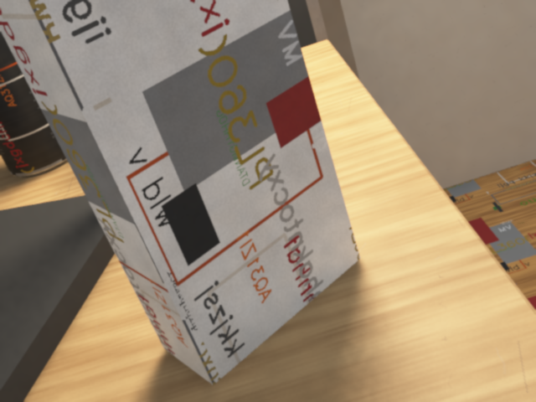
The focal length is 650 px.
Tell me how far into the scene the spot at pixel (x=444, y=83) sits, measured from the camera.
168.4 centimetres.
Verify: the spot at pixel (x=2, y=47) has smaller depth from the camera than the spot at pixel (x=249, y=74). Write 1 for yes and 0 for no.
0
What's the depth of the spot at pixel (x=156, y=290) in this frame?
26.1 centimetres.
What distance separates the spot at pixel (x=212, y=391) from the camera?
27.3 centimetres.
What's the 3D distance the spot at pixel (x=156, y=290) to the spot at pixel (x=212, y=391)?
5.0 centimetres.
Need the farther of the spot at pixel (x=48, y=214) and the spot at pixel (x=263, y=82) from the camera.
The spot at pixel (x=48, y=214).
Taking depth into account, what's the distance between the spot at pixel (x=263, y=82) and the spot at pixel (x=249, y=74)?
0.7 centimetres.
